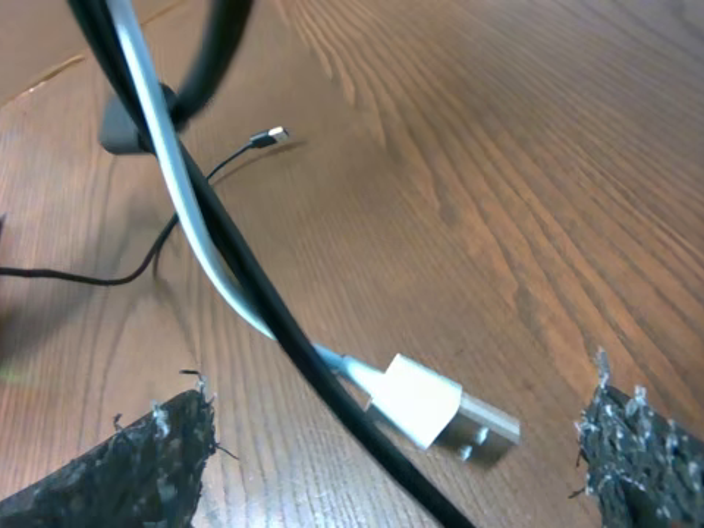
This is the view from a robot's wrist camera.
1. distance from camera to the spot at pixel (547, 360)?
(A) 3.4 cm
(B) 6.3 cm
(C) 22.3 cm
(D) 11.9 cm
C
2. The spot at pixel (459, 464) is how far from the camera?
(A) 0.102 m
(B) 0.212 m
B
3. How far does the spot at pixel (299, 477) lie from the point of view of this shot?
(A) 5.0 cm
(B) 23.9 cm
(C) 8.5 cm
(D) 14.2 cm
B
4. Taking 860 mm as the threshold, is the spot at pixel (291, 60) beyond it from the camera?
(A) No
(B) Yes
A
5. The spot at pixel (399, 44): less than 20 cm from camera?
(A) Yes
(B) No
B
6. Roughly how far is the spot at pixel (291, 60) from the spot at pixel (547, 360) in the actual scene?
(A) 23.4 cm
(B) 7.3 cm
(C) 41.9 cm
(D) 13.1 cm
C
